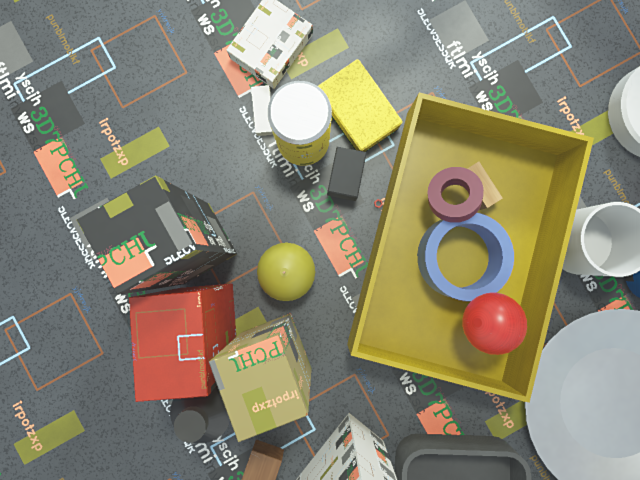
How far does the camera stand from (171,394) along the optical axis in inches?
17.71

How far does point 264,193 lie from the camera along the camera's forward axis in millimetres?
628

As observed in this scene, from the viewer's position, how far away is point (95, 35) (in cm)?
63.6

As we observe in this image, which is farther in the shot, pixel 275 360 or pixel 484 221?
pixel 484 221

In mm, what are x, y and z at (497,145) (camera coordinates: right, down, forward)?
(222, -118, 628)

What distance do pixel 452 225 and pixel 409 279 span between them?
0.09 meters

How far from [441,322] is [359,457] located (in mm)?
208

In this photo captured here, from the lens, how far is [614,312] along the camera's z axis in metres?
0.60

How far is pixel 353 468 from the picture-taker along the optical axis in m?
0.46

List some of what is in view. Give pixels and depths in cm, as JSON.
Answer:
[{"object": "block", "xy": [260, 109], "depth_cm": 61.6}]

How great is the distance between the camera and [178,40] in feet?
2.09

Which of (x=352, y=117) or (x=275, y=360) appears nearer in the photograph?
(x=275, y=360)

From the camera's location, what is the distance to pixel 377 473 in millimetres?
474

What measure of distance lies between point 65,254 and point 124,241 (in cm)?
25.7

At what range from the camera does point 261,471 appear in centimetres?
57.6

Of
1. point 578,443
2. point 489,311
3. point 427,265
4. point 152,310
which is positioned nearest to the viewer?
point 152,310

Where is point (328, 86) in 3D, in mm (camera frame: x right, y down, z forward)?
(10, -185, 604)

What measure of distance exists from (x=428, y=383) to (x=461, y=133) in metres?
0.31
